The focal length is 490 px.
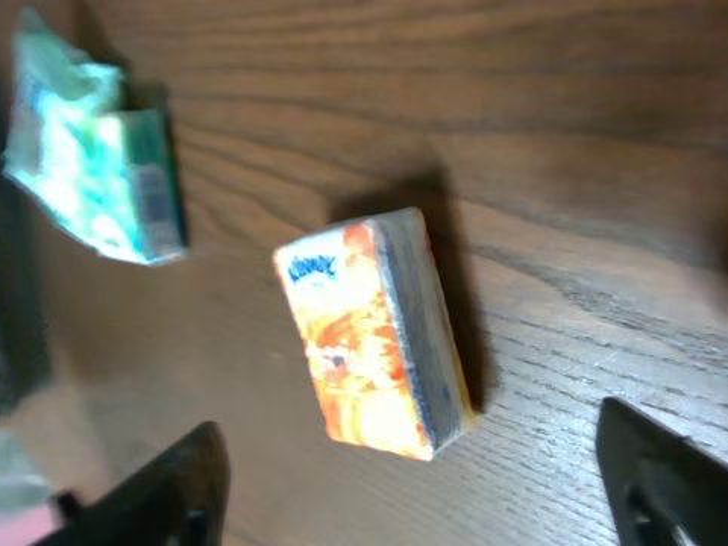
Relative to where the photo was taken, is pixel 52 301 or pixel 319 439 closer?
pixel 319 439

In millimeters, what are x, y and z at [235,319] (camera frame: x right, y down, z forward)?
(-64, 23, 254)

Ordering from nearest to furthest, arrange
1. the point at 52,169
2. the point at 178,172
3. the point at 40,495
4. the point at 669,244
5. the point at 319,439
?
the point at 669,244
the point at 319,439
the point at 178,172
the point at 52,169
the point at 40,495

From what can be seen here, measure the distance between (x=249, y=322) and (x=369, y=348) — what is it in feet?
0.377

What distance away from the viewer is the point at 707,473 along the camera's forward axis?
2.46 inches

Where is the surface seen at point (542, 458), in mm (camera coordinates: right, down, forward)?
(55, 57, 147)

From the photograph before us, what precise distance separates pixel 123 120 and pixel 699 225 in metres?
0.240

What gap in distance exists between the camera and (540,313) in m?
0.136

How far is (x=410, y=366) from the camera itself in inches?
5.56

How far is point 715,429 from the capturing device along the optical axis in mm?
112

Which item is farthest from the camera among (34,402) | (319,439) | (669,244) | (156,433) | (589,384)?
(34,402)

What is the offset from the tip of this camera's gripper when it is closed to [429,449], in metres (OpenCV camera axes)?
(0.014, 0.017, 0.048)

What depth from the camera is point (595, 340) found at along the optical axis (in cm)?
12.7

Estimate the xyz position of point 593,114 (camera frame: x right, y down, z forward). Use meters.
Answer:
(0.056, -0.038, 0.115)

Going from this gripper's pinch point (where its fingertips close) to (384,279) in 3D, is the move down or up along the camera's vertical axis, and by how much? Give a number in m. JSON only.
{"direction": "up", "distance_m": 0.032}

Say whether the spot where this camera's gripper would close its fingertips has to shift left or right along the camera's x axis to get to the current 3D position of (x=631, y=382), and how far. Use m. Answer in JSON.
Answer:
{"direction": "right", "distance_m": 0.064}

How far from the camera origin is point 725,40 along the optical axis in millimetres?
94

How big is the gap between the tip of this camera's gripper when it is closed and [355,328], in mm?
57

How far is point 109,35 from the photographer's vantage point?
280 millimetres

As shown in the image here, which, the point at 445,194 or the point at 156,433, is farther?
the point at 156,433

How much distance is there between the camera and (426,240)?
0.150 m

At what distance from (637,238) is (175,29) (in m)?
0.221

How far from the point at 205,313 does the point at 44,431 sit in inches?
20.35

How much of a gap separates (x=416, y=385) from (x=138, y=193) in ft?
0.588

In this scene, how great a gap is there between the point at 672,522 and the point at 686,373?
60 mm

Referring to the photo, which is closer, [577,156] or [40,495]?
[577,156]

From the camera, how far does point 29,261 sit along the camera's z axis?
49.2 centimetres
